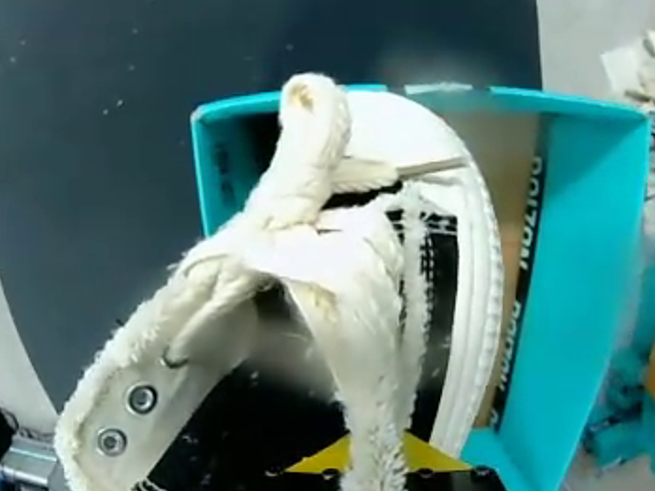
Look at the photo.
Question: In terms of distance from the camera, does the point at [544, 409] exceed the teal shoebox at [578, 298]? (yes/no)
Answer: yes

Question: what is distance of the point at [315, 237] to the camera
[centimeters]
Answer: 10.5 centimeters

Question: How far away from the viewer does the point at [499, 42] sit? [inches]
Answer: 12.7 inches

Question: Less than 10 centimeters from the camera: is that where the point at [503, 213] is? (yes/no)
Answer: no

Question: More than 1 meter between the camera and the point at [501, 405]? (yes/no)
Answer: no

